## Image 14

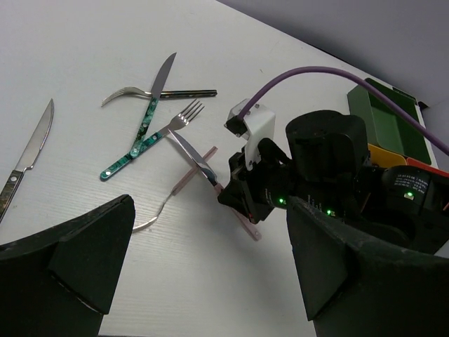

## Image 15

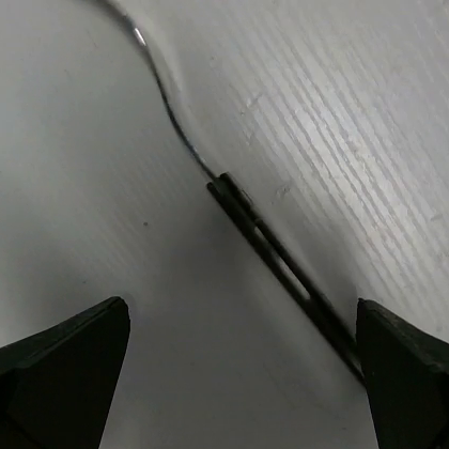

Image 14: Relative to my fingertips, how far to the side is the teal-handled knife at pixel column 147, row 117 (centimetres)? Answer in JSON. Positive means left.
{"left_cm": 11.4}

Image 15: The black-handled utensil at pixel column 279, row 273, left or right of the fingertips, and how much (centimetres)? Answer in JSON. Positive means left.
{"left_cm": -1.4}

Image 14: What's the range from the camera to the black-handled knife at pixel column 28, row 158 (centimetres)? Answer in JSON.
{"estimate_cm": 36.7}

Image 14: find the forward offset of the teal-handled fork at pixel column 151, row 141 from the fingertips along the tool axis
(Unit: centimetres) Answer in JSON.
{"estimate_cm": 23.3}

